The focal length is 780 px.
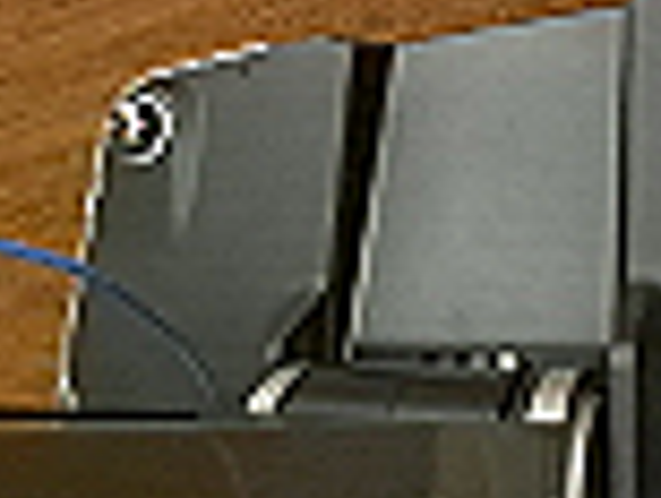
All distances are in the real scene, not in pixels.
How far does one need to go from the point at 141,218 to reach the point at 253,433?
419mm

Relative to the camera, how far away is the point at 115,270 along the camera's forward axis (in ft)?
1.959

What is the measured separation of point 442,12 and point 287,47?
21.4 centimetres

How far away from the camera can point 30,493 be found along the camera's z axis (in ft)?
0.502

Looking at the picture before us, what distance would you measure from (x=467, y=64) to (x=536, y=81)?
0.173 feet

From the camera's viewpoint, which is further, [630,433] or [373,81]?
[373,81]

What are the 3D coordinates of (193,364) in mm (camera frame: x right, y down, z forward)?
(-89, 78, 534)

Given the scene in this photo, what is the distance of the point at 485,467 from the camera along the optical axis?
281 mm

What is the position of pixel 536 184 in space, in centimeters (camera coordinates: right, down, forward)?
(12.8, -4.0, 47.2)

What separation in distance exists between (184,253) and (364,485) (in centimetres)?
36.2

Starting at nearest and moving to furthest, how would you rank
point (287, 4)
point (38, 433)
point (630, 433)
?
point (38, 433), point (630, 433), point (287, 4)

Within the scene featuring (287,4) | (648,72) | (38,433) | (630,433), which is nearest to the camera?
(38,433)

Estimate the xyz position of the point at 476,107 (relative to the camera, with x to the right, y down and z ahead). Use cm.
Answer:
(9.7, -9.4, 51.2)

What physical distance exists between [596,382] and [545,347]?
0.098 meters

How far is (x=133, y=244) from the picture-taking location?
0.592 m

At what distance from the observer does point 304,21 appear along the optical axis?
0.837m

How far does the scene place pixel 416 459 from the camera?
249 mm

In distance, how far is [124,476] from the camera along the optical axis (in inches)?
6.58

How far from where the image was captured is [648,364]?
1.239 ft

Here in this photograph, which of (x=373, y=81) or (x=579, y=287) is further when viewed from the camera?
(x=373, y=81)

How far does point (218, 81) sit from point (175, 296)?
15.8 cm

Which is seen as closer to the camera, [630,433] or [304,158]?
[630,433]

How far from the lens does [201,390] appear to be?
0.525 metres
